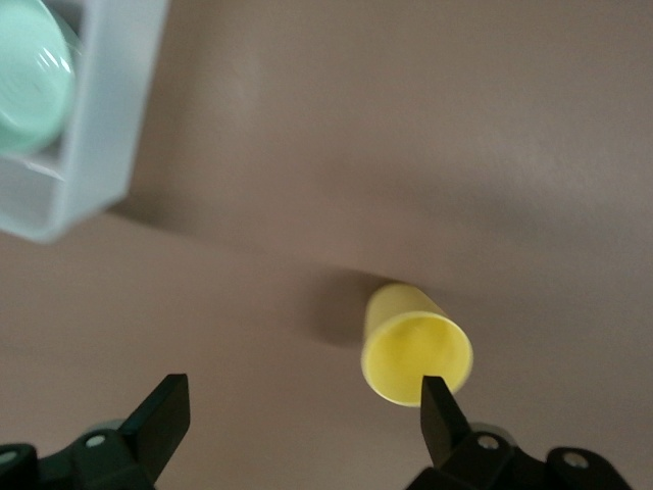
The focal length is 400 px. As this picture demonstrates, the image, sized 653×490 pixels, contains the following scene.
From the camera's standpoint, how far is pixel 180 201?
33.1 centimetres

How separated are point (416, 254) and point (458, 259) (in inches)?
1.46

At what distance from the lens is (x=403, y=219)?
335 mm

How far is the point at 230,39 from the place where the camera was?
11.66 inches

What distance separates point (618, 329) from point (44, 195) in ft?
1.634

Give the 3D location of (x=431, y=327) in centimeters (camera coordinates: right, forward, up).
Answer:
(8.5, 33.3, -6.6)

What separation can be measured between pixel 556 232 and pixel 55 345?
46.8cm

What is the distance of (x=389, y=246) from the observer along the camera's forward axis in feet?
1.120

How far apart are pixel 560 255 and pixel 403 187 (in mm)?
152

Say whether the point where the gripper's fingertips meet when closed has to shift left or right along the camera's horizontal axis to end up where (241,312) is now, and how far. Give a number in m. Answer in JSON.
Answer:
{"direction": "left", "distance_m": 0.070}

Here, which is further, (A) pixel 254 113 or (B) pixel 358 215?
(B) pixel 358 215

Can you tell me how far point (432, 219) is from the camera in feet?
1.098

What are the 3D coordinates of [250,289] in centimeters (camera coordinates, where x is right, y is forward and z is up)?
(-7.1, 35.3, -3.6)

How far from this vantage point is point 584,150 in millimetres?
317

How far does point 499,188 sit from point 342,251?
0.141m

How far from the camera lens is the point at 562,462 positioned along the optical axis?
94 millimetres

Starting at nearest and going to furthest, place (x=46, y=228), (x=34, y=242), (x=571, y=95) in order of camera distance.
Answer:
(x=46, y=228) → (x=571, y=95) → (x=34, y=242)

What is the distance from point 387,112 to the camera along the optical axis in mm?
310

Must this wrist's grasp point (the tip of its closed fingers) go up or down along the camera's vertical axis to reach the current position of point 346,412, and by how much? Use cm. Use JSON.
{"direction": "down", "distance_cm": 10.0}

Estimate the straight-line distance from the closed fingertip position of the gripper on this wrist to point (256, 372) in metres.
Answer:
0.229

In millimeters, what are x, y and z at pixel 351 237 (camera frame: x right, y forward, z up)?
(19, 339, 10)

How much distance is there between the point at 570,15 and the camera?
0.951 ft

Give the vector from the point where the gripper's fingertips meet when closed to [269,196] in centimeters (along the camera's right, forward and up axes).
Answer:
(-3.9, 16.5, 10.6)

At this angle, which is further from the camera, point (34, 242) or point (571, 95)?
point (34, 242)

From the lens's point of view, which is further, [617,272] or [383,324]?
[617,272]

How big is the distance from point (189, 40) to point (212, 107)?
5.0 cm

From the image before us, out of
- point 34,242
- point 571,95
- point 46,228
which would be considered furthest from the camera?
point 34,242
